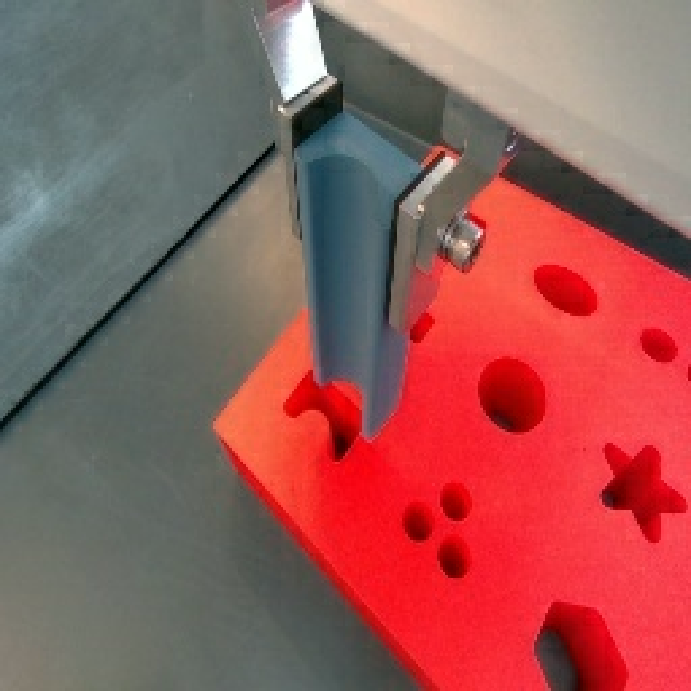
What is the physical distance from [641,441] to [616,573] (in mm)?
54

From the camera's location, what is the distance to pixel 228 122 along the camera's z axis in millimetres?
386

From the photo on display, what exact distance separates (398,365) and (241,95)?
0.314 meters

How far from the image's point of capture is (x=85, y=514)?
0.266 m

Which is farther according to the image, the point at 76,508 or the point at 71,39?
the point at 71,39

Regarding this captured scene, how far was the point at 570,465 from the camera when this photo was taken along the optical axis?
20.5 centimetres

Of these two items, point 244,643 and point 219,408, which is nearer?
point 244,643

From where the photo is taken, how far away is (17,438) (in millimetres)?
293

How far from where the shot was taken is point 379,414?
176 mm

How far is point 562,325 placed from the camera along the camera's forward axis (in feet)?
0.786

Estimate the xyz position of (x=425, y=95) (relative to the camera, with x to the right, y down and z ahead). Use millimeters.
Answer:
(89, -191, 428)

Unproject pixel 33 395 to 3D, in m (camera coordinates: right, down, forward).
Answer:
(-0.224, 0.028, 0.308)

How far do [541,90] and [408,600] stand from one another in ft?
0.540

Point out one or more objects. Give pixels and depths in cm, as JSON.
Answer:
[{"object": "block", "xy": [349, 284], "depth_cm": 15.1}]

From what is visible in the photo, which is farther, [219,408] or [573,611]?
[219,408]

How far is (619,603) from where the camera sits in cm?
17.8

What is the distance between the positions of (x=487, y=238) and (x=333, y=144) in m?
0.177

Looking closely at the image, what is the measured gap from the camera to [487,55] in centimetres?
7.3
